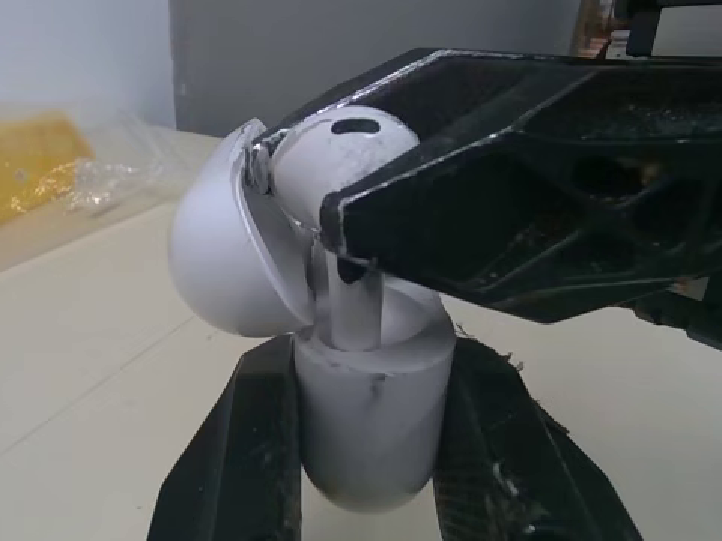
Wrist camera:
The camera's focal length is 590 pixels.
How far from the camera would you say the white earbud case @ [372, 429] is in cm?

7.1 cm

What's the depth to pixel [3, 137] in cm?

43.5 cm

Not the pixel distance, the real one: how far is the white earbud case @ [372, 429] from pixel [3, 137] in cm?

47.4 cm

Does the gap between the lens and pixel [121, 199] exceed 20 cm?

yes

What is the depth value of pixel [227, 278] in cm?

6.7 cm

How far from the camera would you say pixel [677, 224] is in cm?

6.7 cm

camera to pixel [698, 271] distance pls
[cm]

6.9 cm

Compute the depth of pixel [87, 438] in camera coordinates. [cm]

23.7 cm

